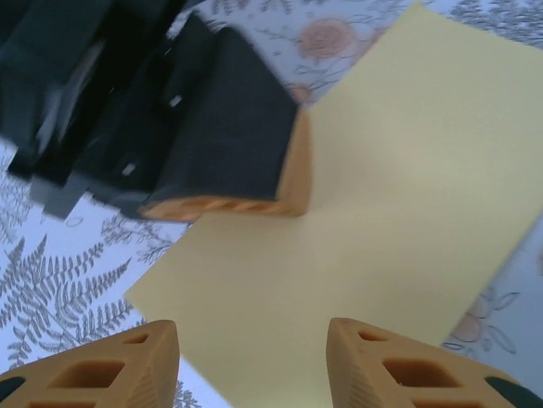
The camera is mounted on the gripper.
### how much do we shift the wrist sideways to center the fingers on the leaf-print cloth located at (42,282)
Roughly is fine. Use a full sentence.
The lateral move that lines the hand up with the leaf-print cloth located at (42,282) is 13 centimeters left.

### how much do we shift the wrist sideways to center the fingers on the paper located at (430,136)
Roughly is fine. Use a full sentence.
The lateral move that lines the hand up with the paper located at (430,136) is 8 centimeters right.

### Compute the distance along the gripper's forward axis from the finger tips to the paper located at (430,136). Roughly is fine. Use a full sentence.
The remaining forward travel before the fingers are even with the paper located at (430,136) is 9 centimeters.

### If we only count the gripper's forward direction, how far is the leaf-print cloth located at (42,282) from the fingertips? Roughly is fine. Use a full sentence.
Along the gripper's pointing direction, the leaf-print cloth located at (42,282) lies ahead of the fingertips by 11 centimeters.

